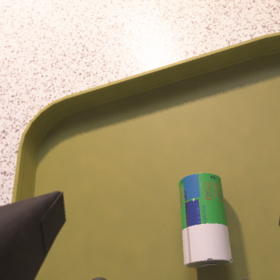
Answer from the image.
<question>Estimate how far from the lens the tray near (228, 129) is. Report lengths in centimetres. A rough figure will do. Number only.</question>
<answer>27</answer>
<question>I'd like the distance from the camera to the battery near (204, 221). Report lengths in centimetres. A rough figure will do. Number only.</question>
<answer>20</answer>
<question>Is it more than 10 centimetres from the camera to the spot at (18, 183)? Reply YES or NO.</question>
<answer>YES</answer>
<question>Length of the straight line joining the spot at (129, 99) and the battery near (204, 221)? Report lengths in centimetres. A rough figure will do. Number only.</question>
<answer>17</answer>
